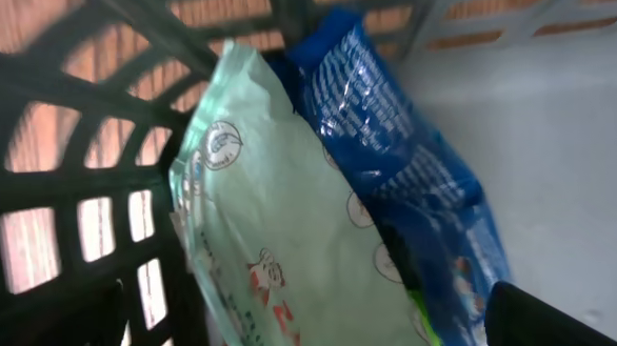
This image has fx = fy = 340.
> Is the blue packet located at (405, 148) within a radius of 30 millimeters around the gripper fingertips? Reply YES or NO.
NO
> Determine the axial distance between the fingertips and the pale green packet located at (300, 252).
About 7 millimeters along the axis.
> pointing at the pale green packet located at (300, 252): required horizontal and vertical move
The offset is 1 millimeter right and 11 millimeters up.
